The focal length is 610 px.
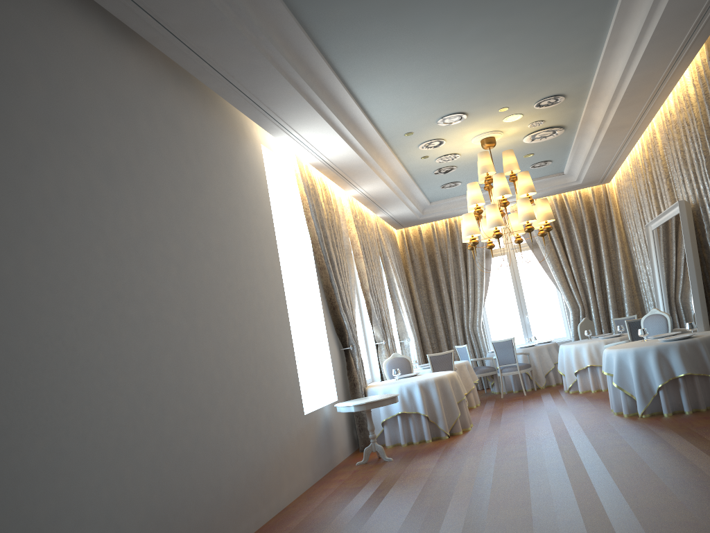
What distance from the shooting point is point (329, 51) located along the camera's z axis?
19.9 feet

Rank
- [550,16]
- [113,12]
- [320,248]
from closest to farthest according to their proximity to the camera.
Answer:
1. [113,12]
2. [550,16]
3. [320,248]

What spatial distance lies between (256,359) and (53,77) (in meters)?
3.20

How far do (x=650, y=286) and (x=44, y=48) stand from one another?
1166 centimetres

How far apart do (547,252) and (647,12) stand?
8.33 metres

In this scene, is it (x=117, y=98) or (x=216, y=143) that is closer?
(x=117, y=98)

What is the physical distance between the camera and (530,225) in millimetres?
8891

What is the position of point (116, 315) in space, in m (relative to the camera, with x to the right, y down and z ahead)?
(-1.60, 0.33, 4.12)

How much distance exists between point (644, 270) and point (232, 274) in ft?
31.7

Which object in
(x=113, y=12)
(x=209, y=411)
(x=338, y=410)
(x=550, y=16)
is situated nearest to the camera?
(x=113, y=12)

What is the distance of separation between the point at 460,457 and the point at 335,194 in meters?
5.11

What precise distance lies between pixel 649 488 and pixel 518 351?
25.9 feet

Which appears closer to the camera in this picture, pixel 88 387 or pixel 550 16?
pixel 88 387

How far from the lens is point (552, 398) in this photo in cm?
1057

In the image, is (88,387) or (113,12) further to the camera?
(113,12)

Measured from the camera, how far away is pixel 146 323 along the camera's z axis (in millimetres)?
4434

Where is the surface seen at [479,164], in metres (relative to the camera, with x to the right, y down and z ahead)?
(1.91, -1.56, 9.42)

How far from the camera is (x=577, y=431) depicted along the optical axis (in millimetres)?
7292

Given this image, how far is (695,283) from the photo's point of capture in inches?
326

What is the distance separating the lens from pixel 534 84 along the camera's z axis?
310 inches

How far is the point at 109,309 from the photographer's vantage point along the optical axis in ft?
13.3

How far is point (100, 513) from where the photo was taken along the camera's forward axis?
359 centimetres

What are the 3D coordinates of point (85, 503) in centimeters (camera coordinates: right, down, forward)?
(-153, 135, 350)
